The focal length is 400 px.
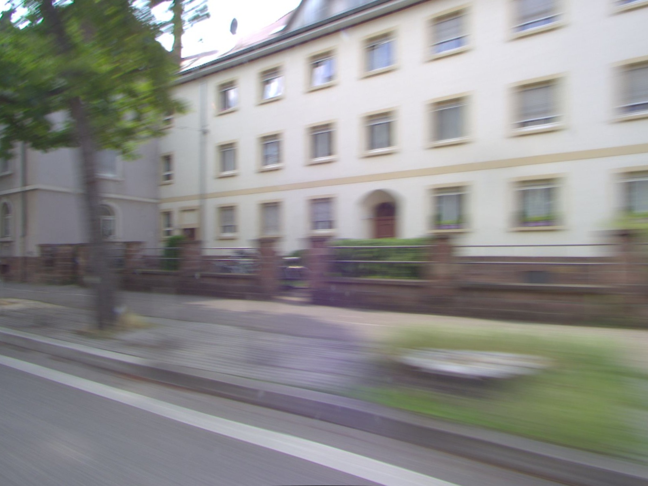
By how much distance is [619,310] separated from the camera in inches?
262

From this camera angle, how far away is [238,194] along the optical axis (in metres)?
19.3

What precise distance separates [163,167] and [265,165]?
7247mm

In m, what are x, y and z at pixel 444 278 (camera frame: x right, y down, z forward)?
(2.48, 0.69, 8.18)

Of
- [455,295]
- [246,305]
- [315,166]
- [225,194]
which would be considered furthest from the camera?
[225,194]

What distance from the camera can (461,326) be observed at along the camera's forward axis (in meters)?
7.15

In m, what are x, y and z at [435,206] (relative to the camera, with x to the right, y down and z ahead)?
(4.08, -1.27, 14.58)

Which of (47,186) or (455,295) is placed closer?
(455,295)

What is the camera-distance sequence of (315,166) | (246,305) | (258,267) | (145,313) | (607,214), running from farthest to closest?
(315,166), (607,214), (258,267), (246,305), (145,313)

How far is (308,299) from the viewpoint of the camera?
9.81 meters

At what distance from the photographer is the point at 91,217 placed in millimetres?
7111

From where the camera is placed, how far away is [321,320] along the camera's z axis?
7.77 metres

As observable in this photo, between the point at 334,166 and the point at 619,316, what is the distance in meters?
11.6

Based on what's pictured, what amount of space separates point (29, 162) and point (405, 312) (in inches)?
721

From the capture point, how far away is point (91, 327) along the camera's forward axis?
707 centimetres

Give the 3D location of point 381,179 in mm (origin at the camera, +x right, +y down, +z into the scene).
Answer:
(2217, -2344, 15394)

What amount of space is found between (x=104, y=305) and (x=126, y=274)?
7.50m

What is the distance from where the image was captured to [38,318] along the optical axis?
312 inches

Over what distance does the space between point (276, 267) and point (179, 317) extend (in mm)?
3180

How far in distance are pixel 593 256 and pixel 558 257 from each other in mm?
884

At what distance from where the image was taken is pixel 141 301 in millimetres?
10945

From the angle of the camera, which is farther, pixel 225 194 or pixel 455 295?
pixel 225 194

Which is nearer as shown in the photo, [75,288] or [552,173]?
[552,173]
